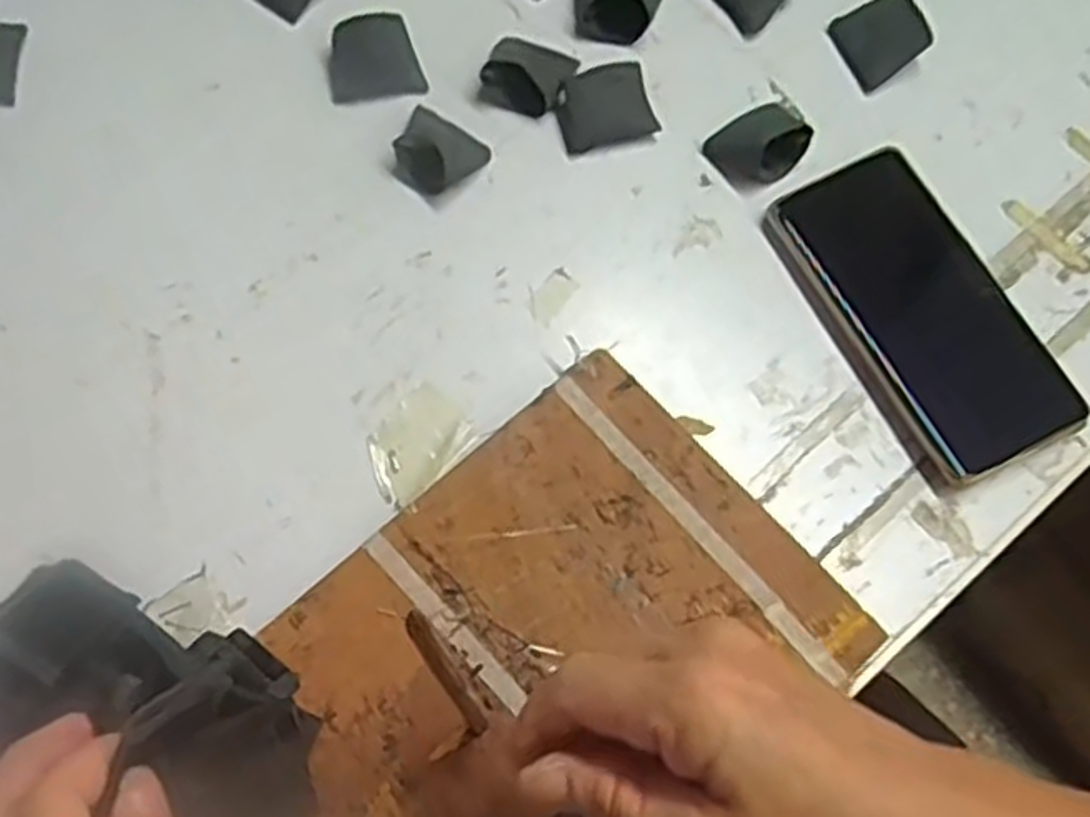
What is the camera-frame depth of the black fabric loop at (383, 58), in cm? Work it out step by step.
Edge pixels: (328, 79), (426, 80)
Actual size across the line of sight ~ 4.8 cm
Apparent size = sqrt((426 - 328)**2 + (80 - 79)**2) = 98 px
Focal length ~ 1000 px
Distance from the camera = focal length * actual size / apparent size = 1000 * 4.8 / 98 = 49.0 cm
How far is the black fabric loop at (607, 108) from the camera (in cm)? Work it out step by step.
Edge pixels: (557, 121), (647, 95)
Actual size across the line of sight ~ 4.6 cm
Apparent size = sqrt((647 - 557)**2 + (121 - 95)**2) = 94 px
Distance from the camera = focal length * actual size / apparent size = 1000 * 4.6 / 94 = 48.9 cm
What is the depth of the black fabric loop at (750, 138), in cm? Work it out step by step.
Edge pixels: (722, 174), (802, 115)
Actual size across the line of sight ~ 4.8 cm
Apparent size = sqrt((802 - 722)**2 + (174 - 115)**2) = 99 px
Distance from the camera = focal length * actual size / apparent size = 1000 * 4.8 / 99 = 48.5 cm
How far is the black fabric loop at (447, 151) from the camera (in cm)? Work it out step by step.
Edge pixels: (411, 113), (488, 163)
Actual size across the line of sight ~ 4.4 cm
Apparent size = sqrt((488 - 411)**2 + (163 - 113)**2) = 92 px
Distance from the camera = focal length * actual size / apparent size = 1000 * 4.4 / 92 = 47.8 cm
